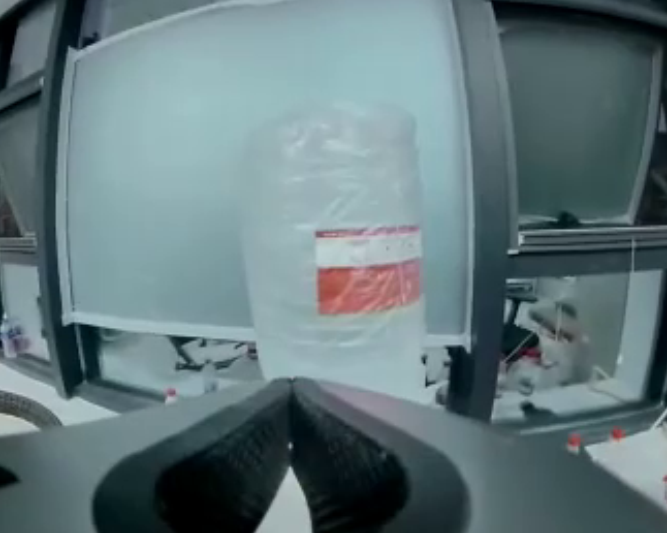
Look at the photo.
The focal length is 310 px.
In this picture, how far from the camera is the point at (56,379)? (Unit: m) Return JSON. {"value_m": 1.119}
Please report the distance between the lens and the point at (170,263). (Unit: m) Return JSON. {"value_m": 1.055}
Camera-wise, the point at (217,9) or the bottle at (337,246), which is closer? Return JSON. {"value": "bottle at (337,246)"}
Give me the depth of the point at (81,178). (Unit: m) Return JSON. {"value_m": 1.052}
